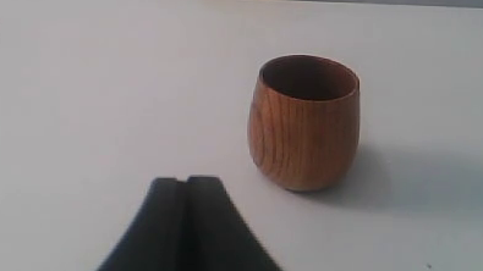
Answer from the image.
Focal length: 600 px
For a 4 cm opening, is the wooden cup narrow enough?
no
